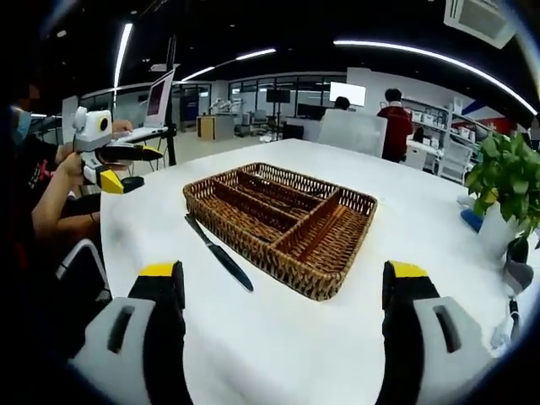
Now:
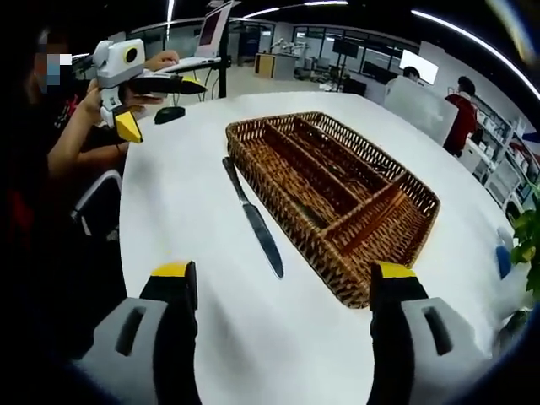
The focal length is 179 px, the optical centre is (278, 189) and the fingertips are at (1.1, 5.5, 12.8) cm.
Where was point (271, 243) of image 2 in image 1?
[237, 269]
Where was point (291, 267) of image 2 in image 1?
[257, 282]
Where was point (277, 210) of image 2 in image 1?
[235, 243]
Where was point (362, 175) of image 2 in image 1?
[301, 203]
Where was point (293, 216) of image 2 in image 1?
[248, 243]
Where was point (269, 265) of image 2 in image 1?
[239, 285]
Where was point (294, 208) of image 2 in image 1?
[247, 235]
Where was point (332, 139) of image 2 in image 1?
[271, 182]
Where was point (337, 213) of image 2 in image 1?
[283, 233]
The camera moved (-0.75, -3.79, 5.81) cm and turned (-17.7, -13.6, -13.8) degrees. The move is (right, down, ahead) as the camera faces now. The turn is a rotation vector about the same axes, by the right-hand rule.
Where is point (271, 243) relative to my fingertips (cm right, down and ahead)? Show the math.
In image 1: (237, 269)
Lens distortion: too large to triangulate
Depth by eye ≈ 20.7 cm
Right of the camera ≈ -0.9 cm
Down from the camera ≈ 6.5 cm
From the fingertips = (right, down, depth) - fingertips = (-0.9, 6.5, 20.7) - (1.1, 5.5, 12.8) = (-2.0, 1.0, 7.9) cm
Is that point where the fingertips would close? no
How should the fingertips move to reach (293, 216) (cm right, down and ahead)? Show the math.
In image 1: (248, 243)
Lens distortion: small
Corrected for the turn = (248, 243) rotated by (17.7, 13.6, 13.8) degrees = (286, 183)
Disparity in y = 183 - 216 = -33 px
Pixels from centre = 183 - 189 = -6 px
Depth = (focal length × move down - pixels from centre × move ahead) / disparity = (179 × (-3.79) - (-6) × 5.81) / (-33) = (-678.41 - (-34.86)) / (-33) = -643.55 / (-33) = 19.5 cm
Right of the camera = (x - centre x) × depth / focal length = (293 - 278) × 19.5 / 179 = 1.6 cm
Down from the camera = (y - centre y) × depth / focal length = (216 - 189) × 19.5 / 179 = 2.9 cm
From the fingertips = (right, down, depth) - fingertips = (1.6, 2.9, 19.5) - (1.1, 5.5, 12.8) = (0.5, -2.6, 6.7) cm
Is that point where the fingertips would close? no
